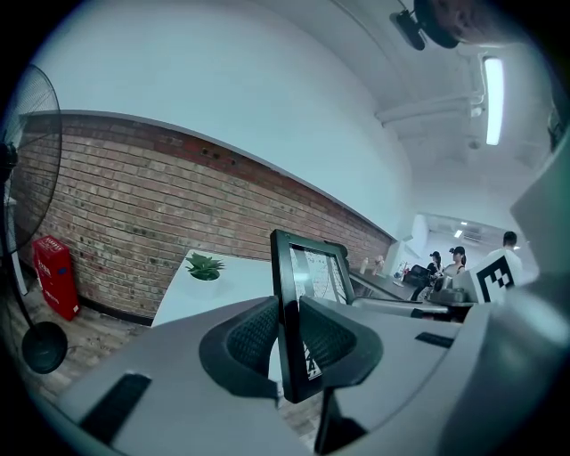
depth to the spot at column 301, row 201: 44 in
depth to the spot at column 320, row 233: 51 in
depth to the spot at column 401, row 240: 88 in
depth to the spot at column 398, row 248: 88 in
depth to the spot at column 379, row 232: 78 in
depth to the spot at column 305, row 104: 32 in
